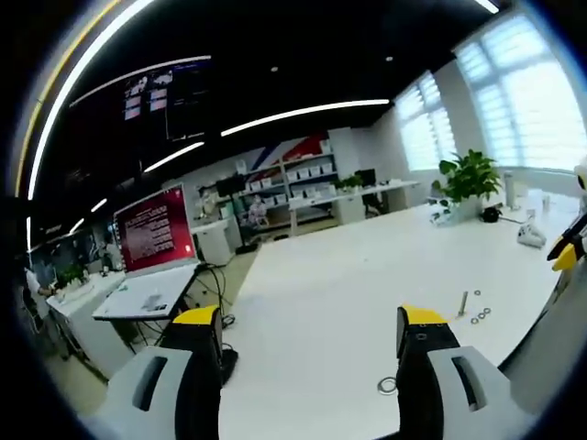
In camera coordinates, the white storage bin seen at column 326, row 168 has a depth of 588 centimeters.
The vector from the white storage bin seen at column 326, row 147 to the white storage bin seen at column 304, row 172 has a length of 111 centimeters.
